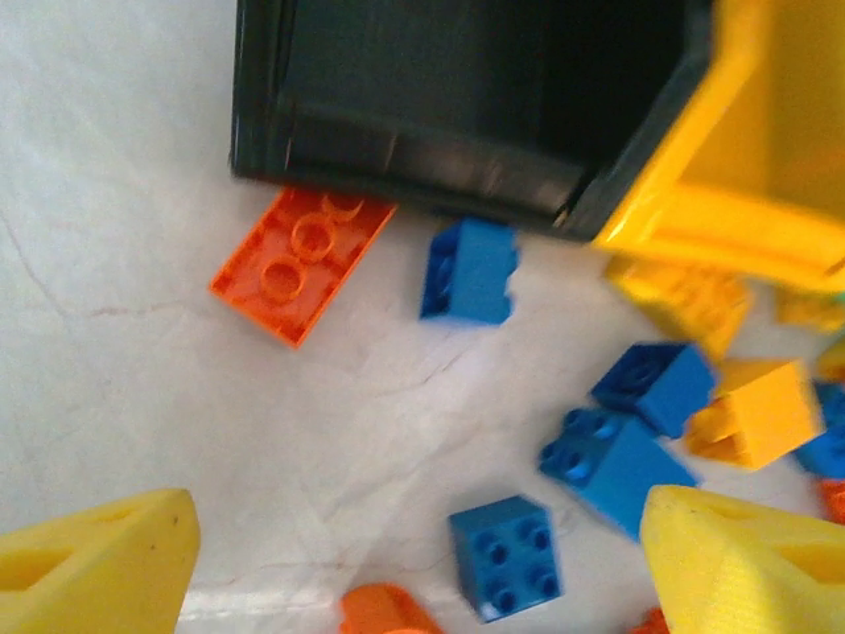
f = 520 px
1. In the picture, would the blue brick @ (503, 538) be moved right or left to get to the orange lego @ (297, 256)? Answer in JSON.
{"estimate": "left"}
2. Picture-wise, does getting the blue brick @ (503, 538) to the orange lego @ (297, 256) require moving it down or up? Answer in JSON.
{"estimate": "up"}
